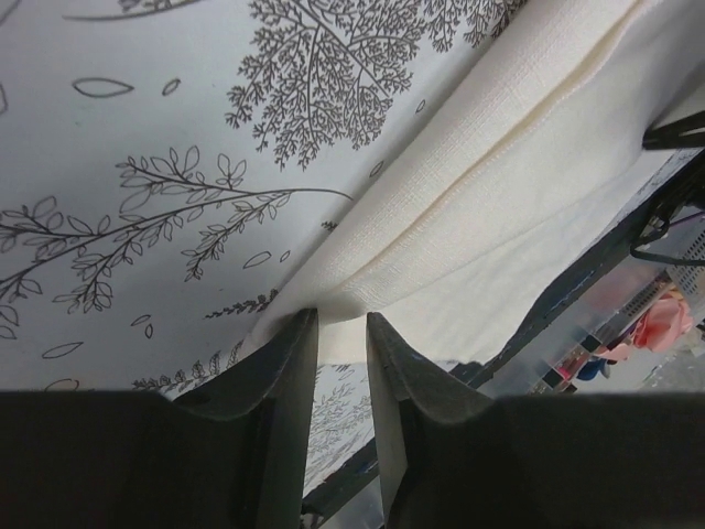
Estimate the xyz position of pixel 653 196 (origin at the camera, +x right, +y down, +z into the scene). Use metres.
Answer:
(0.288, -0.066, 0.396)

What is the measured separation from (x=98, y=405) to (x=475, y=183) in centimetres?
14.9

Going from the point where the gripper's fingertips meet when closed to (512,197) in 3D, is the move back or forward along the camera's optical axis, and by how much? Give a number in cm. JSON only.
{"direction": "forward", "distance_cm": 3.5}

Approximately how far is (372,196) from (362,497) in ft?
1.337

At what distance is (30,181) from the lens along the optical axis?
7.4cm

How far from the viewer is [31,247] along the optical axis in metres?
0.081

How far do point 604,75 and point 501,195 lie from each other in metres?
0.062

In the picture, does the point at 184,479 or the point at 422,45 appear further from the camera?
the point at 422,45

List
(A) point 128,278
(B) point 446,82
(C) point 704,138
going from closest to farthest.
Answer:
(A) point 128,278, (B) point 446,82, (C) point 704,138

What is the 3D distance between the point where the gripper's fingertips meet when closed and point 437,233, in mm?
50

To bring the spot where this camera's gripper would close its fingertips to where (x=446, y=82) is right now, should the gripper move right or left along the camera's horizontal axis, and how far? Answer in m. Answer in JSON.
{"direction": "right", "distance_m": 0.031}

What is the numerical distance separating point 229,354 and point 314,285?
0.118 feet

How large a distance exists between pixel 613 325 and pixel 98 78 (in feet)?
3.653

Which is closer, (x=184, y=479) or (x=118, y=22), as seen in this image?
(x=184, y=479)

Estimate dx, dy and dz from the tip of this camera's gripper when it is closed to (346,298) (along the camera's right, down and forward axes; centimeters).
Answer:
(0.2, -0.8, 0.3)

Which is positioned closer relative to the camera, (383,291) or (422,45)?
(422,45)

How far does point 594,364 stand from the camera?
1172 mm

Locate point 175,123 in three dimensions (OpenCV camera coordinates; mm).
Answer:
(-33, -28, 83)

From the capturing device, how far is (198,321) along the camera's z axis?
123 millimetres

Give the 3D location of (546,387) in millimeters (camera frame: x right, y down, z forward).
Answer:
(386, 226, 815)

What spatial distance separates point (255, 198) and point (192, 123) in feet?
0.085

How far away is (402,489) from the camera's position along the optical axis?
65mm

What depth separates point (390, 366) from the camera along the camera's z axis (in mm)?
94

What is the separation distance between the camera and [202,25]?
7.5cm

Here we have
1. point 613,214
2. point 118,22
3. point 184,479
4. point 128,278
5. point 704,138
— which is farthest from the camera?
point 613,214

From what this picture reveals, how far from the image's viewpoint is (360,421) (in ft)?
0.903

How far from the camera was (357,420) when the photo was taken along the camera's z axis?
269 mm
